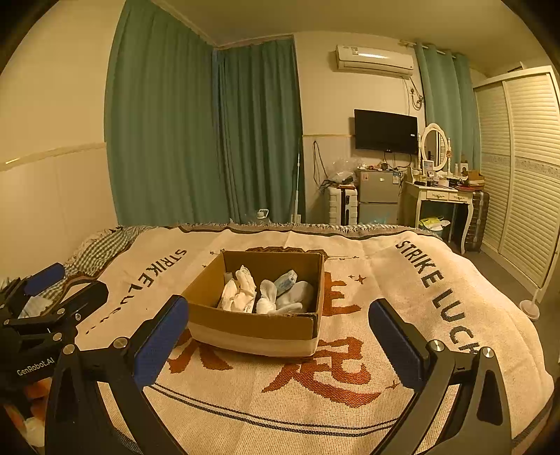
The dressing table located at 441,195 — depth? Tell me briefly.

Maybe 1.60 metres.

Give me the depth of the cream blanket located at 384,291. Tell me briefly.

Maybe 0.40 metres.

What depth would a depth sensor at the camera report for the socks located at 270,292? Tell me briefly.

Estimated at 0.37 metres.

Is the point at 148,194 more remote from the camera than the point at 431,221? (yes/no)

no

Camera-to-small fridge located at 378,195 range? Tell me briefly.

1.80 metres from the camera.

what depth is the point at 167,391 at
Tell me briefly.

0.23 metres or so.

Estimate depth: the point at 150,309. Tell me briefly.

I'd say 0.40 metres.

